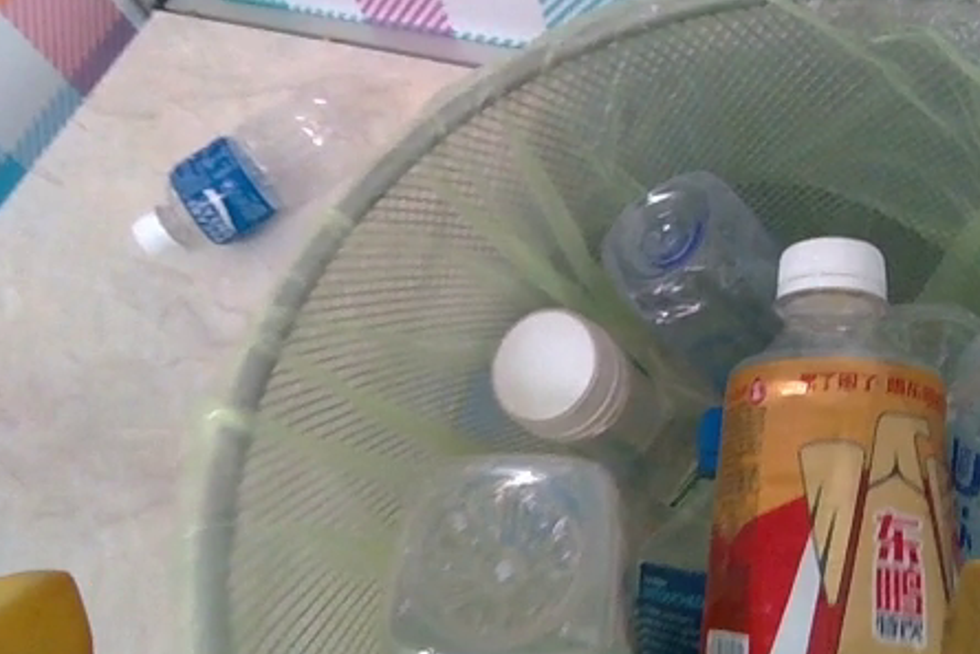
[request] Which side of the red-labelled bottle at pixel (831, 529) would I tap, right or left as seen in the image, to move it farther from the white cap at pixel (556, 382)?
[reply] left
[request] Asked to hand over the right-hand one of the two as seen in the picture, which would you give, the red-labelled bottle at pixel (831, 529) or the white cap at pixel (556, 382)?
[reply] the red-labelled bottle
